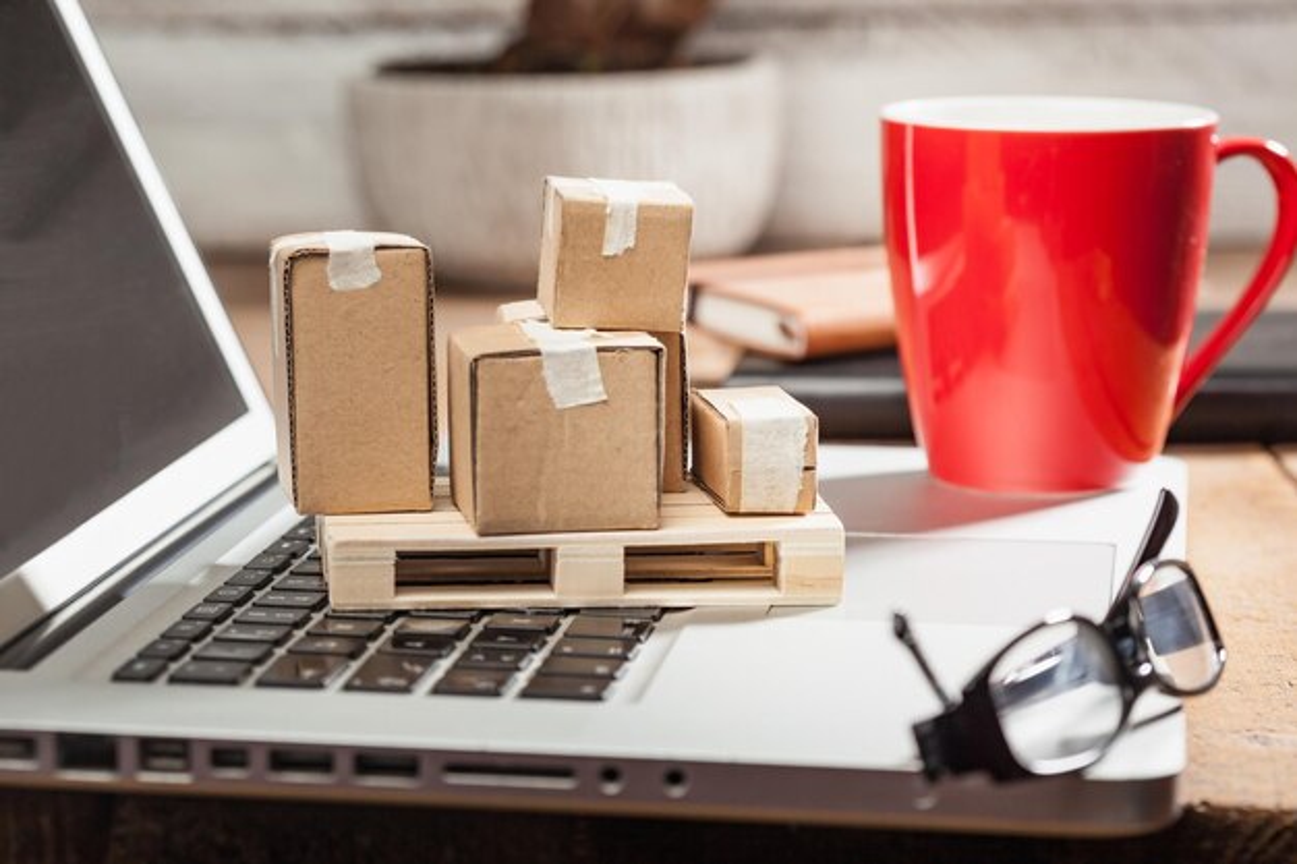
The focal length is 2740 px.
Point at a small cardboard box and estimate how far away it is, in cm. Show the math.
Location: (355, 371)
Edges: (347, 233), (361, 512)
Span in pixels = sqrt((361 - 347)^2 + (512 - 233)^2) = 279 px
Physical span: about 6.6 cm
Depth = focal length * physical span / span in pixels = 2740 * 6.6 / 279 = 64.8 cm
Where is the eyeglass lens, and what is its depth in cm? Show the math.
Location: (1057, 697)
Edges: (1051, 773), (1065, 622)
Span in pixels = sqrt((1065 - 1051)^2 + (773 - 622)^2) = 152 px
Physical span: about 3.1 cm
Depth = focal length * physical span / span in pixels = 2740 * 3.1 / 152 = 55.9 cm
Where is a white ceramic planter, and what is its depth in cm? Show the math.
Location: (566, 129)
Edges: (359, 166), (777, 137)
Span in pixels = sqrt((777 - 359)^2 + (166 - 137)^2) = 419 px
Physical span: about 16.1 cm
Depth = focal length * physical span / span in pixels = 2740 * 16.1 / 419 = 105.3 cm
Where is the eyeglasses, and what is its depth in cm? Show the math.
Location: (1076, 676)
Edges: (927, 767), (1200, 597)
Span in pixels = sqrt((1200 - 927)^2 + (767 - 597)^2) = 322 px
Physical span: about 6.6 cm
Depth = focal length * physical span / span in pixels = 2740 * 6.6 / 322 = 56.2 cm
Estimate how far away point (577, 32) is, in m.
1.053
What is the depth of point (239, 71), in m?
1.233
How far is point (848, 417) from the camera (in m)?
0.847
